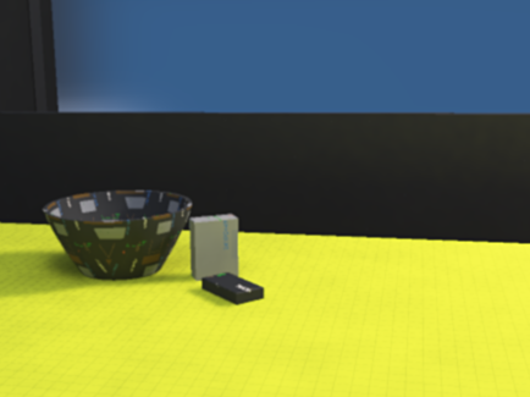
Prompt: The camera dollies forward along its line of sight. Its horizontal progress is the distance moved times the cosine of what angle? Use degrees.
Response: 12 deg

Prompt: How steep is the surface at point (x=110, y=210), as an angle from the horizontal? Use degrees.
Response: 66 deg

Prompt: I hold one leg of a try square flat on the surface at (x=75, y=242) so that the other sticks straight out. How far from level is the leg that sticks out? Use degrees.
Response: 26 deg

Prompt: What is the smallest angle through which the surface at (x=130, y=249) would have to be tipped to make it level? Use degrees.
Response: 63 deg

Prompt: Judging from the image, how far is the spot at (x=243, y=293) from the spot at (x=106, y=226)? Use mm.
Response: 157 millimeters

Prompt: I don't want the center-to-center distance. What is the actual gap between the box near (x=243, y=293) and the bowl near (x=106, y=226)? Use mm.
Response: 61 millimeters

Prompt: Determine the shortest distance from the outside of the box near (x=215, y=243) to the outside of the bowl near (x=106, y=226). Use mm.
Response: 8 millimeters

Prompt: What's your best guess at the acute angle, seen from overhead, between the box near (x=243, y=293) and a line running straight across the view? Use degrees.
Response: 53 deg

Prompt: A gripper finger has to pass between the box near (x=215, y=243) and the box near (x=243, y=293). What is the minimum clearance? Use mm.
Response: 19 millimeters

